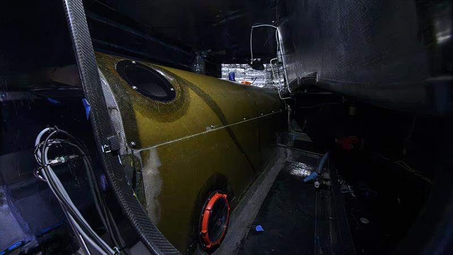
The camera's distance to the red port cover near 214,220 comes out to 0.688 m.
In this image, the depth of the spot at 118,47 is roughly 1.027 m.
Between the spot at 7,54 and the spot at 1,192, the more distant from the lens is the spot at 1,192.
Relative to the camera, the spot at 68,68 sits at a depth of 0.537 m.
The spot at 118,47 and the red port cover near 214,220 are 1.034 m apart.
